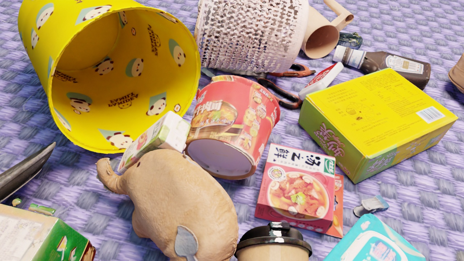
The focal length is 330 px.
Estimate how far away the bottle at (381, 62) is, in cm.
71.9
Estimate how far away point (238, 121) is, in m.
0.450
